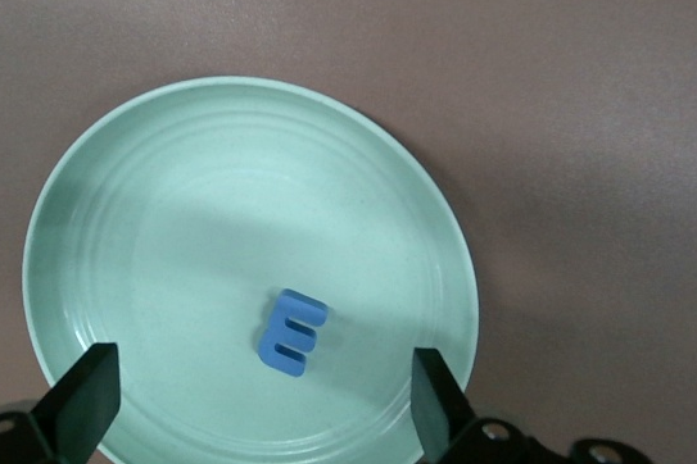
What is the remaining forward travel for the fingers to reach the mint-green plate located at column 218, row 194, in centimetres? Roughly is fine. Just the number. 7
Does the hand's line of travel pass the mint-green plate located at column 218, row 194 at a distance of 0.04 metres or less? nope
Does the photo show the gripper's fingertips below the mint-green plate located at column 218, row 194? yep
